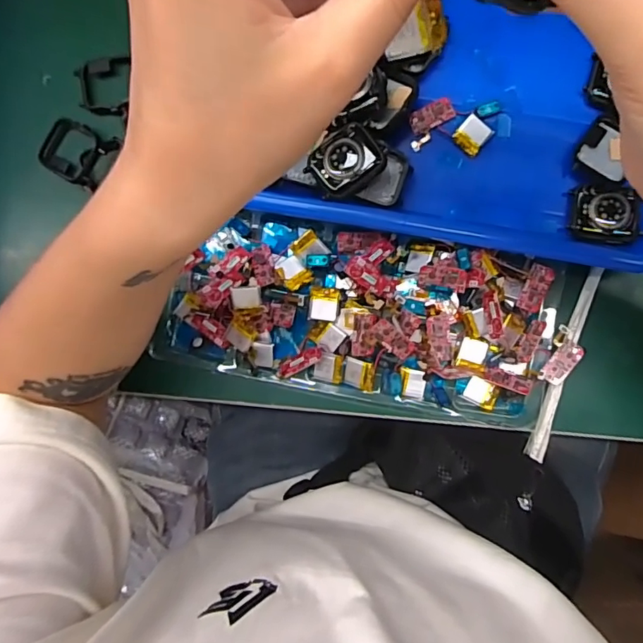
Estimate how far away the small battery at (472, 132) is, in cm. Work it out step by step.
Endpoints: (484, 122), (460, 149)
True size ≈ 2.3 cm
Apparent size = √((484 − 460)² + (149 − 122)²) = 36 px
Focal length ≈ 500 px
Distance = focal length × true size ÷ apparent size = 500 × 2.3 ÷ 36 = 31.9 cm
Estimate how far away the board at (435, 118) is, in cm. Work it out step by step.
Endpoints: (410, 127), (452, 104)
True size ≈ 3.1 cm
Apparent size = √((452 − 410)² + (127 − 104)²) = 48 px
Distance = focal length × true size ÷ apparent size = 500 × 3.1 ÷ 48 = 32.3 cm
